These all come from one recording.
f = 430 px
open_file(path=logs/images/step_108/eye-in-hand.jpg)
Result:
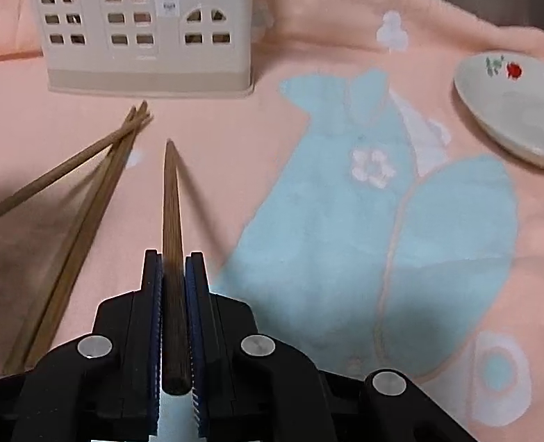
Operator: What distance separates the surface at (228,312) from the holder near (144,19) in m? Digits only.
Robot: 0.278
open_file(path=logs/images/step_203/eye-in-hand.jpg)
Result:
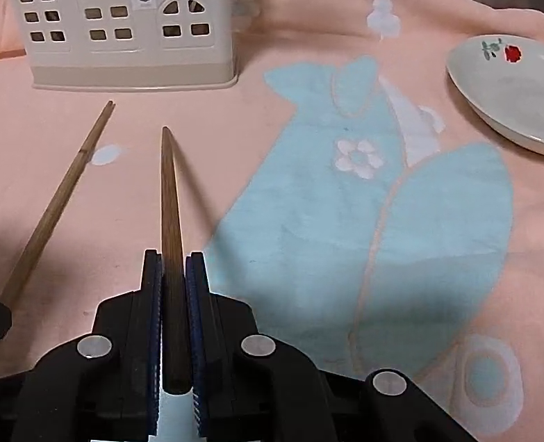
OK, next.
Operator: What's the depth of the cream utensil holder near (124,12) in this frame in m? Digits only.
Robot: 0.282
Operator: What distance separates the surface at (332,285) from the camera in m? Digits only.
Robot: 0.212
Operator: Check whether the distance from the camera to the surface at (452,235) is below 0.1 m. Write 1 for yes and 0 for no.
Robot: 0
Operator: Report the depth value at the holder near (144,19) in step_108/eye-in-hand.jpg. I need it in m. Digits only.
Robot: 0.292
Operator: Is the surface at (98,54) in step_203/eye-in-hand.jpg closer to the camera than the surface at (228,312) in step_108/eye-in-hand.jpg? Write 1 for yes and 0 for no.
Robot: 0
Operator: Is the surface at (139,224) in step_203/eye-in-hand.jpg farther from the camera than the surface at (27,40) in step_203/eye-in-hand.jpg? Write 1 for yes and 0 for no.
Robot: 0
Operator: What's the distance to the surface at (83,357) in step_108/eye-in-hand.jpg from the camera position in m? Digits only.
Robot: 0.071
